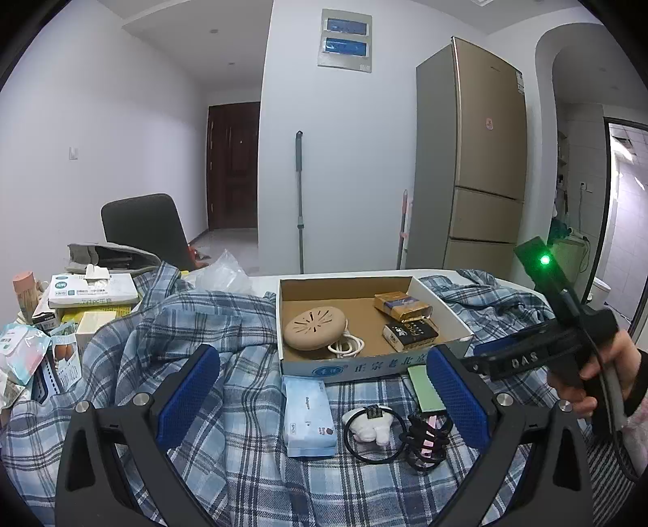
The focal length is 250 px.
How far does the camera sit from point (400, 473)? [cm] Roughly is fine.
15 cm

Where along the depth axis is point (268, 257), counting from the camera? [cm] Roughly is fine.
150 cm

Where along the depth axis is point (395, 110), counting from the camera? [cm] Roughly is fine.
124 cm

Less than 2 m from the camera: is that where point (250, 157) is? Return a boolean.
false

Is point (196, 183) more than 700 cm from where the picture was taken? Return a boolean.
false

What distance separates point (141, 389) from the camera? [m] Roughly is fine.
0.18 m

